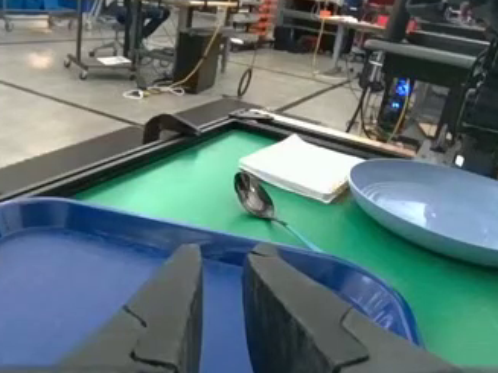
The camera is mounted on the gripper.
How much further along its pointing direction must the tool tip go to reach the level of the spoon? 38.8 centimetres
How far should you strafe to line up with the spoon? 7.2 centimetres to the right
